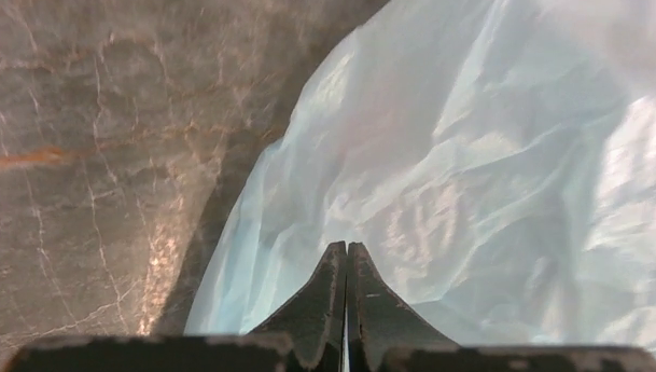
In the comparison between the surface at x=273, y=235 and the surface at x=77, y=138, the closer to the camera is the surface at x=77, y=138.
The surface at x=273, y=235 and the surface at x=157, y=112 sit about 8.1cm from each other.
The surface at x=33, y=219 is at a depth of 17.4cm.
